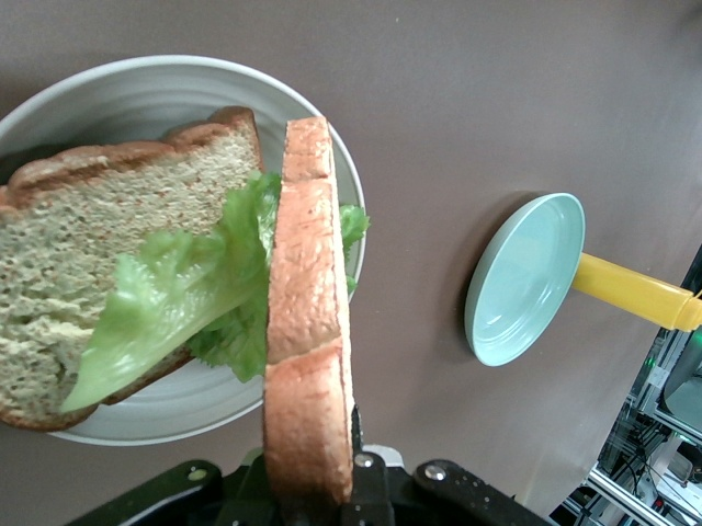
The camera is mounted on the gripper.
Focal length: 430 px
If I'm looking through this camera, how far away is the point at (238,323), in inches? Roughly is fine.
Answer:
Approximately 9 inches.
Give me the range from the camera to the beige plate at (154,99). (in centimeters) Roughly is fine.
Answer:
Approximately 18 centimeters.
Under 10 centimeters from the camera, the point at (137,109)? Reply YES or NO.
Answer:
NO.
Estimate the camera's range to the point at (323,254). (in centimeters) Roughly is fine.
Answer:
Approximately 13 centimeters.
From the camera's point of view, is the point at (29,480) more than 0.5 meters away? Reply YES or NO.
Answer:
NO.
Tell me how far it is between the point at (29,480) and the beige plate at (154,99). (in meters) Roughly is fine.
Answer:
Approximately 0.21 meters.
